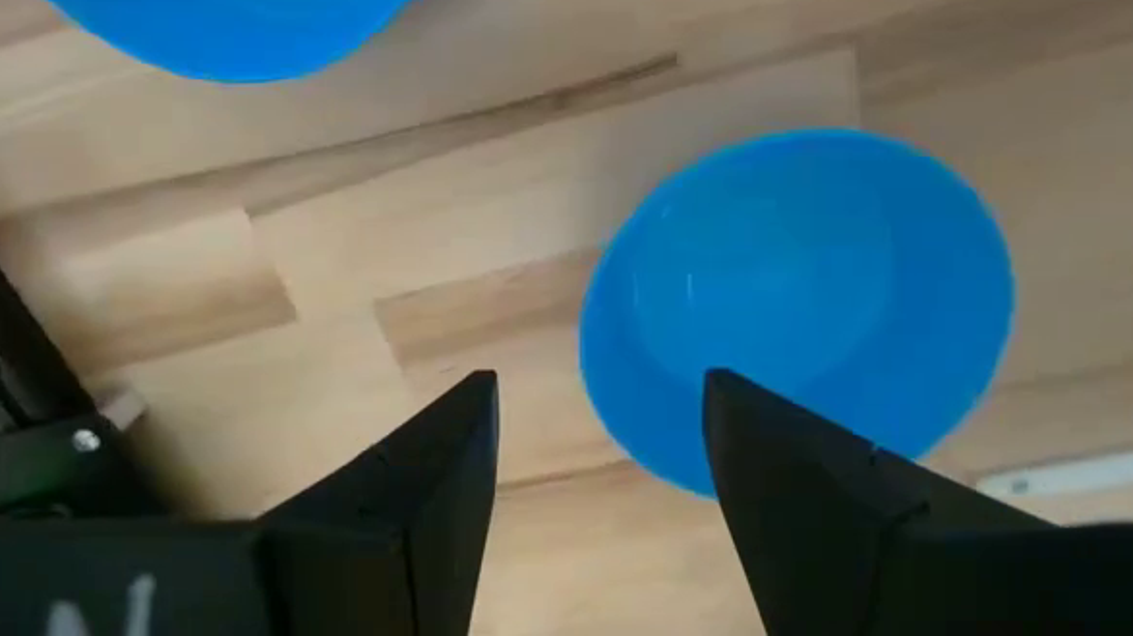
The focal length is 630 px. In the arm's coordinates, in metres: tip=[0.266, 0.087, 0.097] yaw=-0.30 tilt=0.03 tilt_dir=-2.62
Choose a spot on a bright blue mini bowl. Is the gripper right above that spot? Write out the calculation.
Bright blue mini bowl: pixel (803, 269)
Going straight down, the gripper lands at: (585, 231)
Error right in the picture ≈ 0.074 m
Error up in the picture ≈ -0.012 m
Picture right, in the arm's axes = (cos(yaw), sin(yaw)) = (cos(-0.30), sin(-0.30)) = (0.955, -0.296)
Picture up, in the arm's axes = (-sin(yaw), cos(yaw)) = (0.296, 0.955)
Move = error right · picture right + error up · picture up = 0.074 · (0.955, -0.296) + (-0.012) · (0.296, 0.955) = (0.067, -0.033) m
Goal = tip + move = (0.266, 0.087) + (0.067, -0.033) = (0.333, 0.054) m
Distance to move = √(0.067² + (-0.033)²) = 0.075 m
Lined up (within 0.02 m)? 0.075 ≥ 0.02, so no
